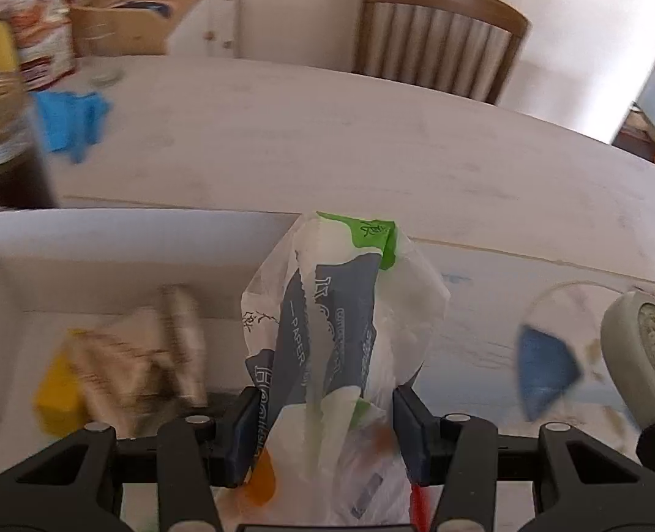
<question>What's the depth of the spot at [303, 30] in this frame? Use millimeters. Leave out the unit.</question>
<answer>1170</answer>
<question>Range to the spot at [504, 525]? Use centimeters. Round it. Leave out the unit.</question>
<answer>27</answer>
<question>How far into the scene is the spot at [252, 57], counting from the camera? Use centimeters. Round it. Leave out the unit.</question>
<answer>123</answer>
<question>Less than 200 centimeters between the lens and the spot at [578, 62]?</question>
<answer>Yes</answer>
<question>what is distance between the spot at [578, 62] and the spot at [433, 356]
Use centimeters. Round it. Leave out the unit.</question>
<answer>129</answer>
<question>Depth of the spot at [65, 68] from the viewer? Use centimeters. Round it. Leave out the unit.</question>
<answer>54</answer>
